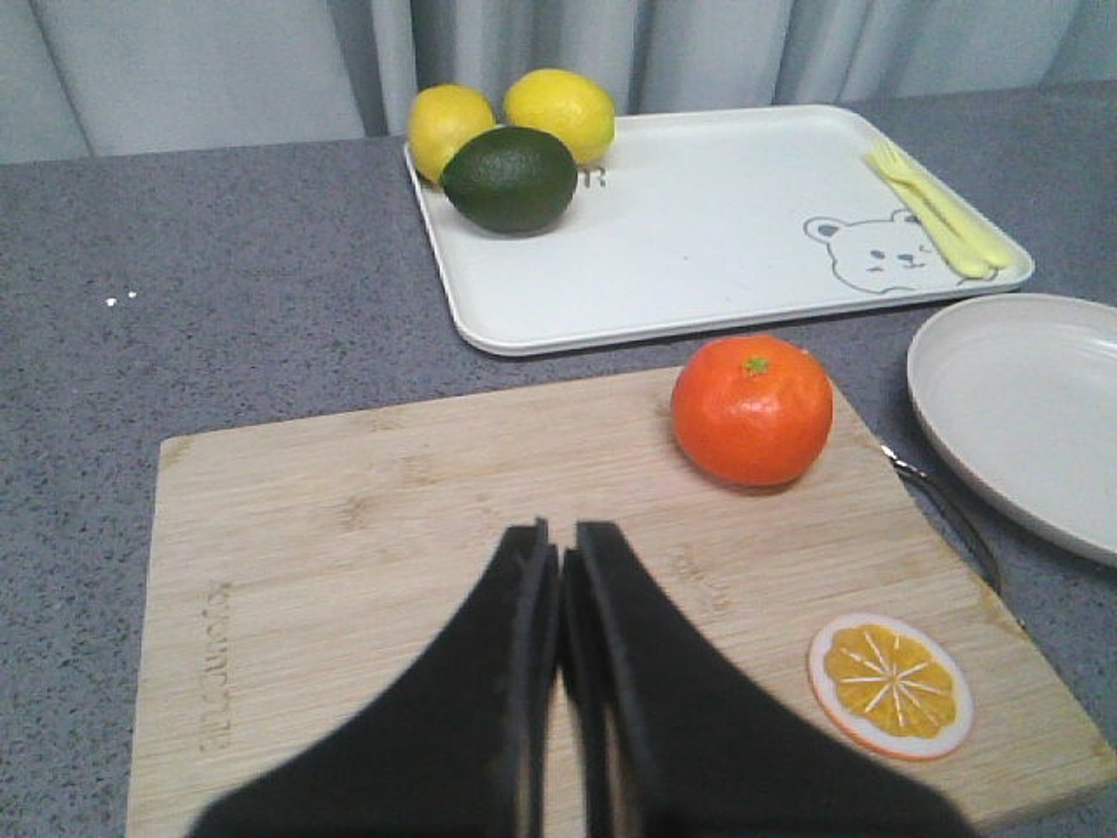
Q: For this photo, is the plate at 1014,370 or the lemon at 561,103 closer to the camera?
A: plate
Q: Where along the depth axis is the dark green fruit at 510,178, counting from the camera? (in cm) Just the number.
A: 51.8
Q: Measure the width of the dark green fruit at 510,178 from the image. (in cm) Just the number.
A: 7.0
